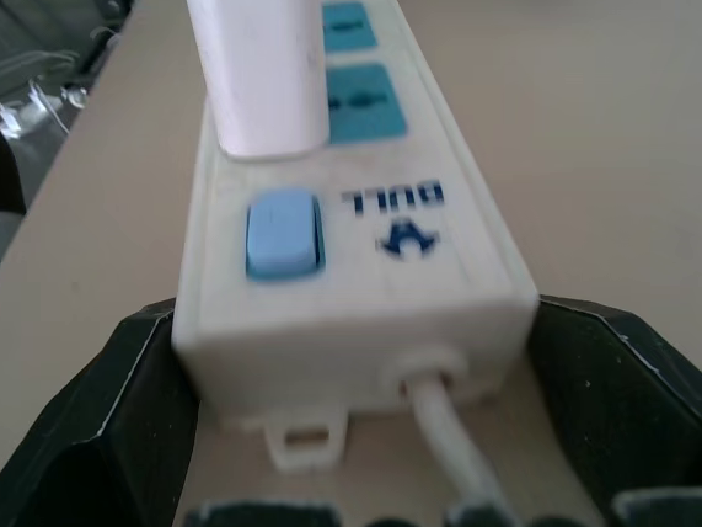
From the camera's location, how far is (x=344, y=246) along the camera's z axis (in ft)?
0.257

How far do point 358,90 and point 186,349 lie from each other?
0.068 m

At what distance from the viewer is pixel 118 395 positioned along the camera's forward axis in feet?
0.198

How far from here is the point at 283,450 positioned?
88 mm

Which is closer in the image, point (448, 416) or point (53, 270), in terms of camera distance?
point (448, 416)

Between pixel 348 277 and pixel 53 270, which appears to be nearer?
pixel 348 277

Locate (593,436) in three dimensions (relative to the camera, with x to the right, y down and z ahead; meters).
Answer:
(0.038, 0.027, 0.076)

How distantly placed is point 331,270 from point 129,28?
224mm

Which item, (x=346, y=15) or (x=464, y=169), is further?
(x=346, y=15)

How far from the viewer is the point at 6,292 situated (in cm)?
12.0

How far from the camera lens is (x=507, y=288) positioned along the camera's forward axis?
0.072m

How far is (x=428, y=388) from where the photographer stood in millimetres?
80

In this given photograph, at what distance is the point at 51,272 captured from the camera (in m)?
0.126

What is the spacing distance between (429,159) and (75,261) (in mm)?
99

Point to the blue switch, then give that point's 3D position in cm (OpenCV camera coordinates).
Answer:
(280, 232), at (-1.1, -0.5, 7.7)

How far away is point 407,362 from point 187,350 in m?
0.034

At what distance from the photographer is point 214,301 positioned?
72 millimetres

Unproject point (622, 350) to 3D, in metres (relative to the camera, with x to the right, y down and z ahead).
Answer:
(0.038, 0.012, 0.068)
